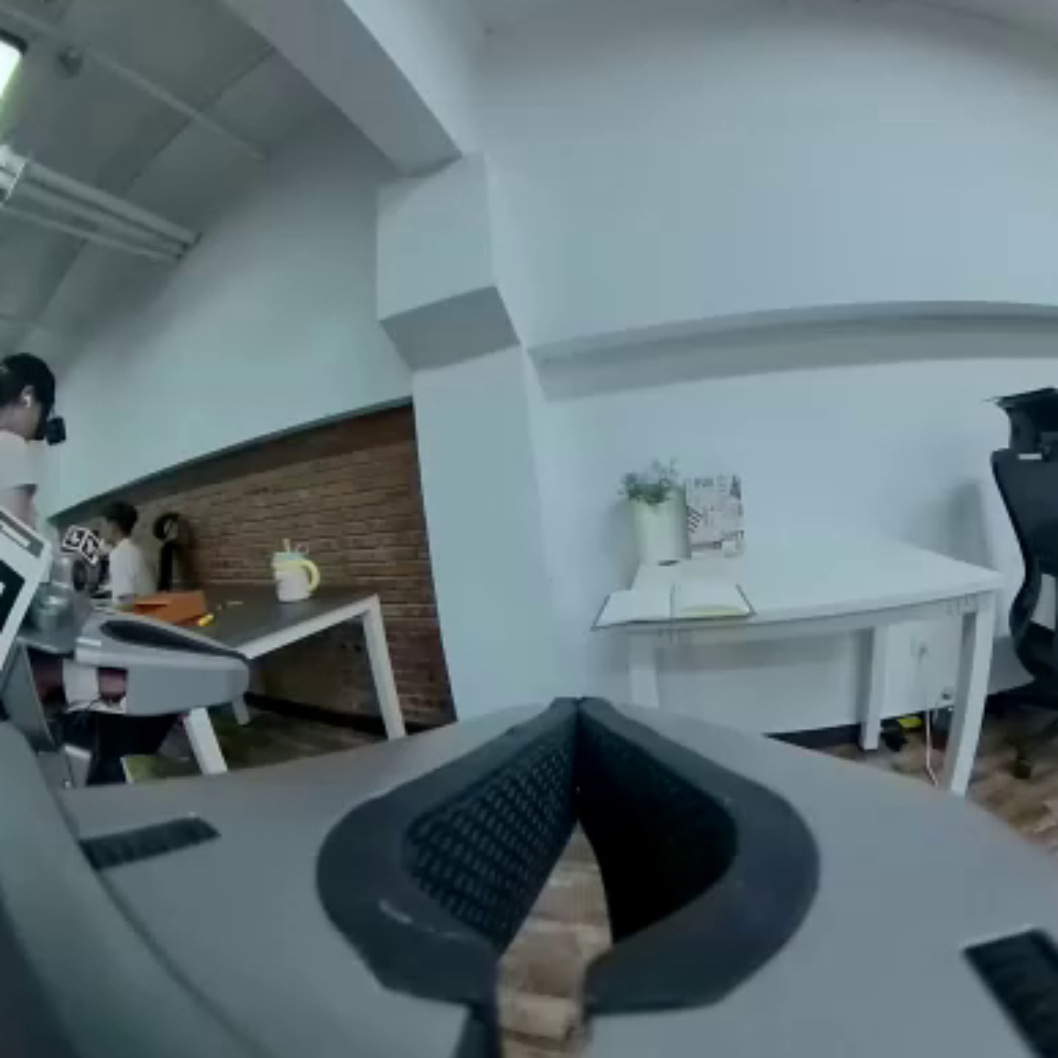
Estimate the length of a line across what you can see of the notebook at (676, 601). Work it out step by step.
True size ≈ 29.4 cm
Endpoints: (604, 607), (745, 596)
Apparent size = √((745 − 604)² + (607 − 596)²) = 141 px
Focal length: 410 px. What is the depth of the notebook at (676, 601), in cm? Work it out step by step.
Depth = focal length × true size / apparent size = 410 × 29.4 / 141 = 85.5 cm
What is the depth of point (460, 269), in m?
1.103
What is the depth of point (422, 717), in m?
1.612
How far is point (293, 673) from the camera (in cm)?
175.7
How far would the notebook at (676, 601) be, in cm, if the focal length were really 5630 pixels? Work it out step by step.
Depth = focal length × true size / apparent size = 5630 × 29.4 / 141 = 1173.9 cm
